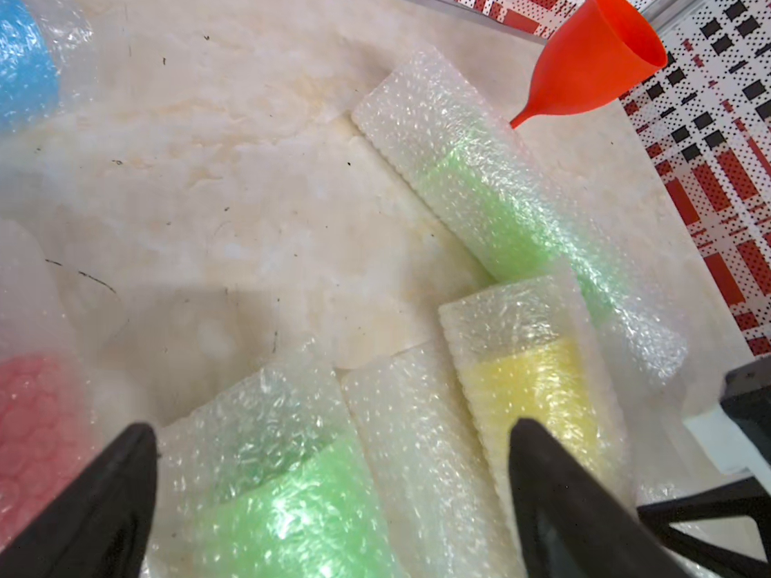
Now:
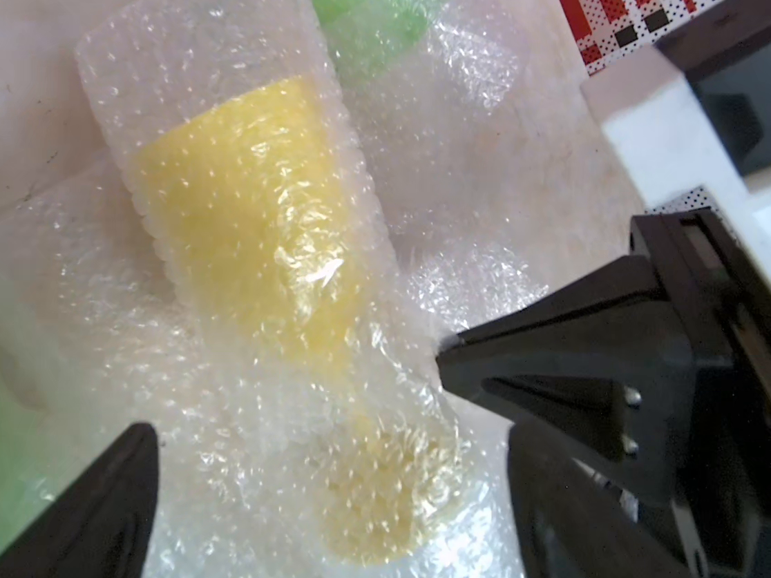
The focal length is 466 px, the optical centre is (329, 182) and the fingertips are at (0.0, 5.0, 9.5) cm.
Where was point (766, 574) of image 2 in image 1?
out of view
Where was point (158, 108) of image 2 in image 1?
[491, 347]
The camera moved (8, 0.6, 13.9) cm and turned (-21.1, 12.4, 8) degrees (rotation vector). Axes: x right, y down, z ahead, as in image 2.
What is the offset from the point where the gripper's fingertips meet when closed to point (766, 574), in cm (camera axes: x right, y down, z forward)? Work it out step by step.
Same point in image 1: out of view, so can't triangulate
Estimated depth: about 11.8 cm
Right of the camera: about 11.1 cm
Down from the camera: about 9.4 cm
From the fingertips = (right, down, depth) - fingertips = (11.1, 9.4, 11.8) - (0.0, 5.0, 9.5) = (11.1, 4.4, 2.3) cm
Is that point where the fingertips would close? no
